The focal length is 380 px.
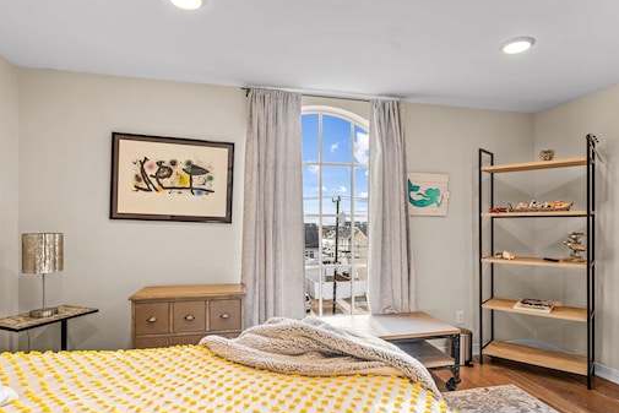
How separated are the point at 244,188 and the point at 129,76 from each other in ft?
3.93

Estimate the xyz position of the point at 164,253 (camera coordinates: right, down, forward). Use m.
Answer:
(-1.13, 0.37, 3.07)

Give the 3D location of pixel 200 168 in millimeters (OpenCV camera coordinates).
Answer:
(-869, -299, 3140)

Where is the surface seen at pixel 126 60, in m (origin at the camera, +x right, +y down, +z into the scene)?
(-1.25, -1.00, 2.76)

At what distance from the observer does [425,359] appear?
2.77 meters

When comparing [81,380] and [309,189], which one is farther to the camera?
[309,189]

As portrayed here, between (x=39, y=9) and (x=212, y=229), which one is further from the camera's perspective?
(x=212, y=229)

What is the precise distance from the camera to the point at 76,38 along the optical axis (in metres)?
2.46

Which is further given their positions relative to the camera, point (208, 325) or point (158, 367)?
point (208, 325)

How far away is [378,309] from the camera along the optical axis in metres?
3.30

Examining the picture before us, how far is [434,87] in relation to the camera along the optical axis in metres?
3.14

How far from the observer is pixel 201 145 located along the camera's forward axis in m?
3.15

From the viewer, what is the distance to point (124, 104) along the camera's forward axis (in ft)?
10.0

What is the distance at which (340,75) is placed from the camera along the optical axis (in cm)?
293

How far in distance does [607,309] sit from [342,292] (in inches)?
88.0

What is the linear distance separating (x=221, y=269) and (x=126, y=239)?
742 millimetres

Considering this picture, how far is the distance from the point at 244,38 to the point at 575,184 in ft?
10.1

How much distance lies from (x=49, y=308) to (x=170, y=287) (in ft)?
2.58

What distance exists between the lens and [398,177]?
11.0ft

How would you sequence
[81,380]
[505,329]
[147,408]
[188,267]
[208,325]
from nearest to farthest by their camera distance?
1. [147,408]
2. [81,380]
3. [208,325]
4. [188,267]
5. [505,329]

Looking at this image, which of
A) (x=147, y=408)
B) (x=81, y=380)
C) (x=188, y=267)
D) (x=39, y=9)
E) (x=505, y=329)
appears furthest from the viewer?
(x=505, y=329)

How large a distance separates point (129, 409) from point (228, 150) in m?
2.24

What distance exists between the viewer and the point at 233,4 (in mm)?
2036
